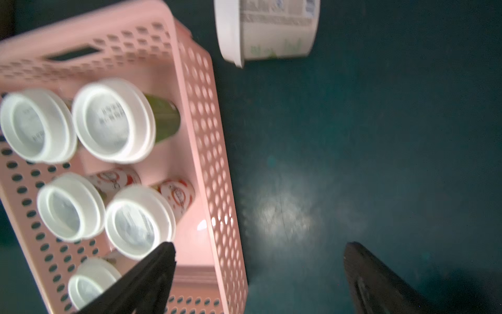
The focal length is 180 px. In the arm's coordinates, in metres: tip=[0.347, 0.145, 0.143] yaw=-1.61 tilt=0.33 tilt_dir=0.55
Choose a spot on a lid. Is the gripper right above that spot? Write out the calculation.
Lid: pixel (70, 205)
Where the gripper would land: (276, 176)
Offset right in the picture: about -0.221 m
Offset up in the picture: about -0.022 m
Picture right, in the arm's axes = (cos(yaw), sin(yaw)) = (cos(-1.61), sin(-1.61)) = (-0.039, -0.999)
Picture up, in the arm's axes = (-sin(yaw), cos(yaw)) = (0.999, -0.039)
Move = offset right * picture right + offset up * picture up = -0.221 * (-0.039, -0.999) + (-0.022) * (0.999, -0.039) = (-0.013, 0.222) m
Target = tip + move = (0.347, 0.145) + (-0.013, 0.222) = (0.334, 0.367) m
Length of the move = sqrt((-0.013)^2 + 0.222^2) = 0.222 m
Lined up (within 0.02 m)? 0.222 >= 0.02, so no
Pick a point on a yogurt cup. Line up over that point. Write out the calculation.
Yogurt cup: pixel (262, 28)
Where the gripper would land: (276, 176)
Offset right in the picture: about -0.011 m
Offset up in the picture: about 0.136 m
Picture right, in the arm's axes = (cos(yaw), sin(yaw)) = (cos(-1.61), sin(-1.61)) = (-0.039, -0.999)
Picture up, in the arm's axes = (-sin(yaw), cos(yaw)) = (0.999, -0.039)
Move = offset right * picture right + offset up * picture up = -0.011 * (-0.039, -0.999) + 0.136 * (0.999, -0.039) = (0.136, 0.006) m
Target = tip + move = (0.347, 0.145) + (0.136, 0.006) = (0.483, 0.151) m
Length of the move = sqrt(0.136^2 + 0.006^2) = 0.136 m
Lined up already (within 0.02 m)? 0.136 >= 0.02, so no
